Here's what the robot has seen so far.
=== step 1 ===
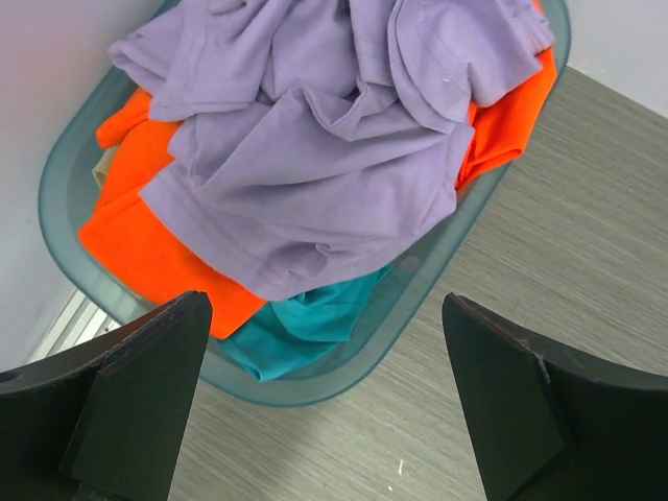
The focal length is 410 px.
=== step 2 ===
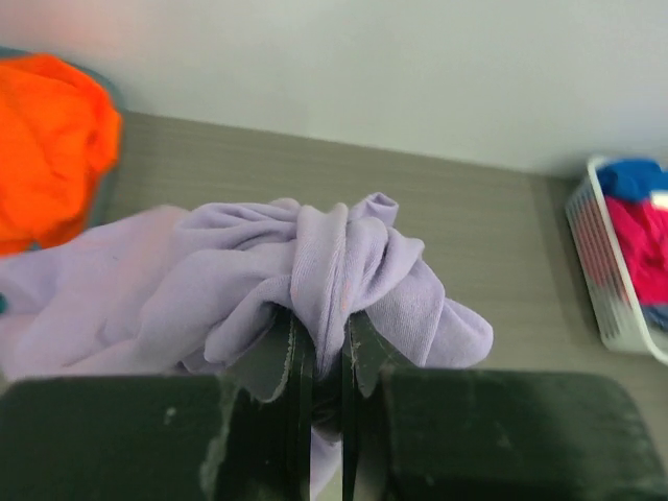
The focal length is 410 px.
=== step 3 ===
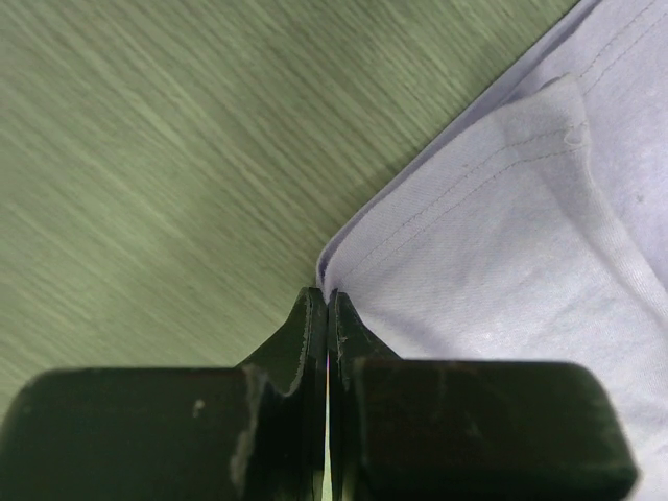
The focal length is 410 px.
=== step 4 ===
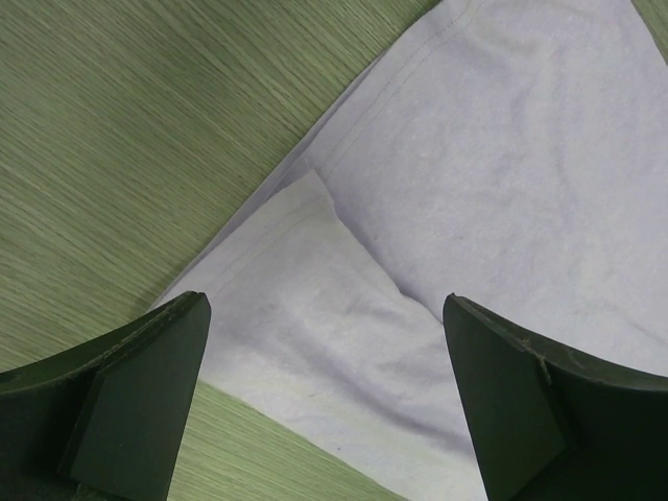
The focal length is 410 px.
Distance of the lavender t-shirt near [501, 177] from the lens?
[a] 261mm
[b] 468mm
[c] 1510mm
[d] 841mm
[a] 261mm
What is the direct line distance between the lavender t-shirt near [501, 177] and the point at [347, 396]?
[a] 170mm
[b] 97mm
[a] 170mm
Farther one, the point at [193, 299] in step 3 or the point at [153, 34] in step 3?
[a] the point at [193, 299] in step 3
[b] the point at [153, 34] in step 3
[a] the point at [193, 299] in step 3
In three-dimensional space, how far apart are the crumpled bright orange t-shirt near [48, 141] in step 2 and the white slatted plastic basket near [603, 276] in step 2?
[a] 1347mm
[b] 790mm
[b] 790mm
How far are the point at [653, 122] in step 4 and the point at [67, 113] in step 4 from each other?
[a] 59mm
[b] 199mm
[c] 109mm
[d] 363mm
[d] 363mm
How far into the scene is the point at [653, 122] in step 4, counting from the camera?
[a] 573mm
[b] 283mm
[b] 283mm
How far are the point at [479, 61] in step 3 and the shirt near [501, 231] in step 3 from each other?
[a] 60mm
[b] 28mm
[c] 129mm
[a] 60mm
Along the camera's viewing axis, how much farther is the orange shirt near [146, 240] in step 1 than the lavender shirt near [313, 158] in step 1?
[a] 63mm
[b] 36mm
[b] 36mm
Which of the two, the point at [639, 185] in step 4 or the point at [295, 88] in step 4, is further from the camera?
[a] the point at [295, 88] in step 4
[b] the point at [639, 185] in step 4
[b] the point at [639, 185] in step 4
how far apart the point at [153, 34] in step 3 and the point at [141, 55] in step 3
8mm
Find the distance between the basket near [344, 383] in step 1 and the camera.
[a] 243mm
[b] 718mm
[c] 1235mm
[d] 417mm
[a] 243mm
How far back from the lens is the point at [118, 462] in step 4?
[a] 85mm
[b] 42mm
[a] 85mm
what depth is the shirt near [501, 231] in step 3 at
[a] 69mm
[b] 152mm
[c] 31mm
[b] 152mm
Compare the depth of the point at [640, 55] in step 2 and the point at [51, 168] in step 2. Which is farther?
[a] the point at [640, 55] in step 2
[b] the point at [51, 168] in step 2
[a] the point at [640, 55] in step 2
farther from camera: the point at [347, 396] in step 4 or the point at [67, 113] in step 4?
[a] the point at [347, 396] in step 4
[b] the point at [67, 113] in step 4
[a] the point at [347, 396] in step 4
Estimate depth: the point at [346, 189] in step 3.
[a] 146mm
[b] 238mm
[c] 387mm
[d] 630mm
[a] 146mm
